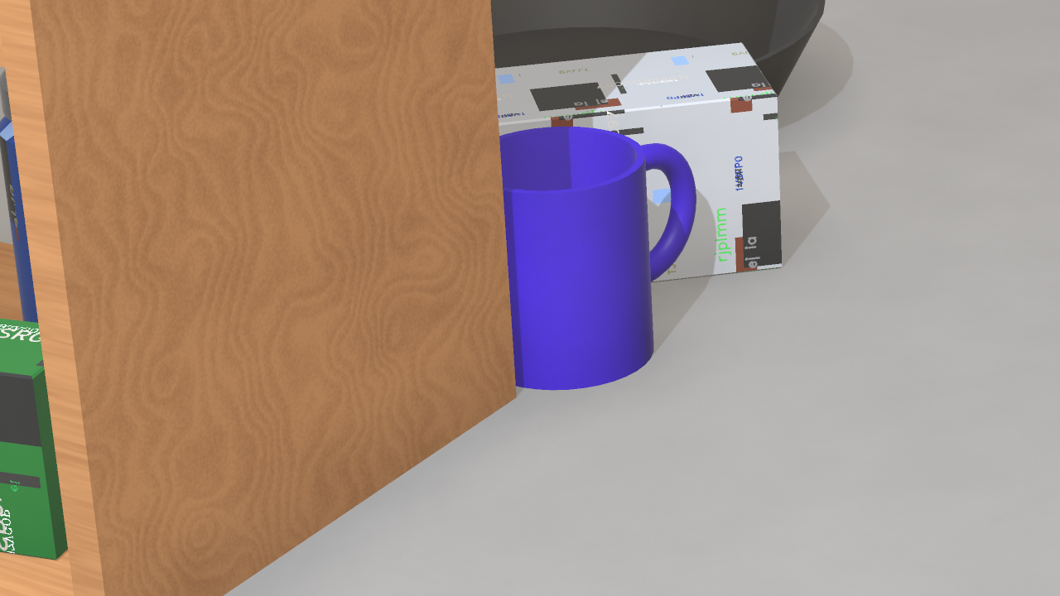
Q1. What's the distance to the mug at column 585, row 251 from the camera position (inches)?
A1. Approximately 45.5 in

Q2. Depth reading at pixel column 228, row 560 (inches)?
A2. Approximately 41.2 in

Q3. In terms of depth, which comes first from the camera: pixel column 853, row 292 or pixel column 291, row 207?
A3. Pixel column 291, row 207

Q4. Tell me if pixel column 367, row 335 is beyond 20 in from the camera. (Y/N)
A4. Y

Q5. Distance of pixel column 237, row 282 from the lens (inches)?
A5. Approximately 40.3 in

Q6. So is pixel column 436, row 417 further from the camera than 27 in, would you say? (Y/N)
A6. Y

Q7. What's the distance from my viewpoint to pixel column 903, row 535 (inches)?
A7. Approximately 41.7 in

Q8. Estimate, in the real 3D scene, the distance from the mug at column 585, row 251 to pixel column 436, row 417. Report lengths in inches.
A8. Approximately 3.3 in

